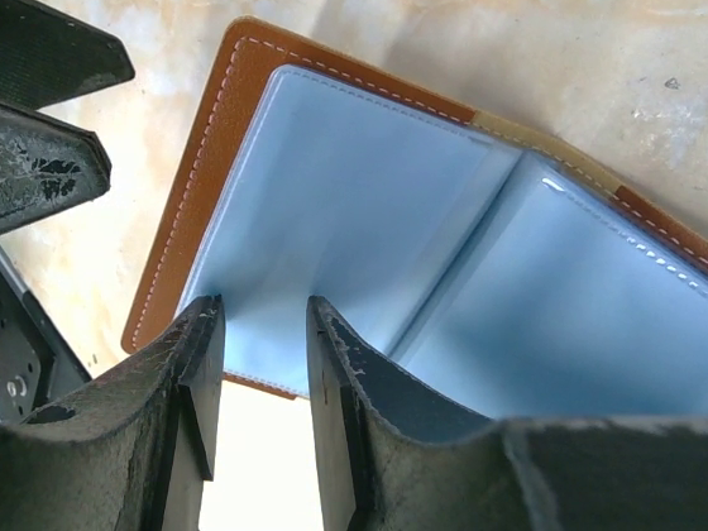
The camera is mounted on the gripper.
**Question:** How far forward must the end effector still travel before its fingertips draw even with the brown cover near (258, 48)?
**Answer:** Estimated 3.4 cm.

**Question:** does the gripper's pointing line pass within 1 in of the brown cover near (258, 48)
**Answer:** No

